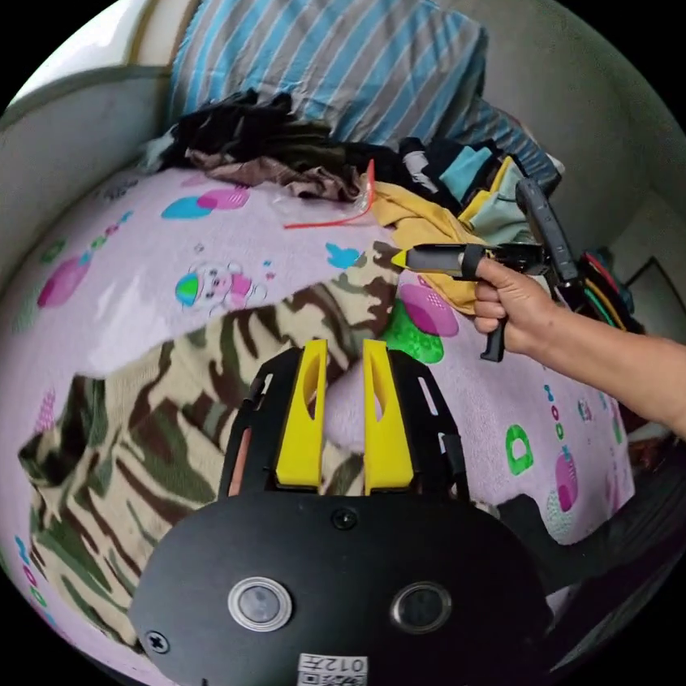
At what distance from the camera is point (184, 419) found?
0.256m

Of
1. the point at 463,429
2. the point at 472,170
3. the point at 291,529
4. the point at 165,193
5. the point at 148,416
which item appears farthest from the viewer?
the point at 472,170

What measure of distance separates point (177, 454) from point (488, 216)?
1027mm

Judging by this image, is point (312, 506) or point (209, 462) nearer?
point (312, 506)

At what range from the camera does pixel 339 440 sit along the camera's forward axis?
316 mm

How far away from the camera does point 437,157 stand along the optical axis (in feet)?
2.630

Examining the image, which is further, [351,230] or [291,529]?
[351,230]

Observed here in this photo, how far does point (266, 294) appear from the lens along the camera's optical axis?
43.2cm

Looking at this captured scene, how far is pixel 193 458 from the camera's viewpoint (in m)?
0.234

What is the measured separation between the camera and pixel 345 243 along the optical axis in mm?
607

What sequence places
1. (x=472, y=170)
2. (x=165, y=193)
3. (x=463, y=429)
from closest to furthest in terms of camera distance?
(x=463, y=429), (x=165, y=193), (x=472, y=170)

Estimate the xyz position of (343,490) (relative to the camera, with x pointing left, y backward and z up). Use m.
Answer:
(-0.001, -0.275, -0.202)

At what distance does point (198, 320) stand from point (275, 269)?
0.655ft

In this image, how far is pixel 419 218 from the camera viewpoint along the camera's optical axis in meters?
0.701

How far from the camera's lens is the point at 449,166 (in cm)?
74.9

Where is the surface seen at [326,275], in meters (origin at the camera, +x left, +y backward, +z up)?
(0.037, -0.509, 0.154)

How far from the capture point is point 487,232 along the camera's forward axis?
0.696 meters

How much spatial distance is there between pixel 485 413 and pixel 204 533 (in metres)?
0.542

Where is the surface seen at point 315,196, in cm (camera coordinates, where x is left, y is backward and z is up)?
(9.2, -68.8, 49.8)

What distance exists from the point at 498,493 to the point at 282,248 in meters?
0.727

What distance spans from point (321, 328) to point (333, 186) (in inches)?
22.92

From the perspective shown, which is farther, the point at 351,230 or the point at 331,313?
the point at 351,230

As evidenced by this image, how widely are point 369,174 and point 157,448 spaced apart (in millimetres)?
976
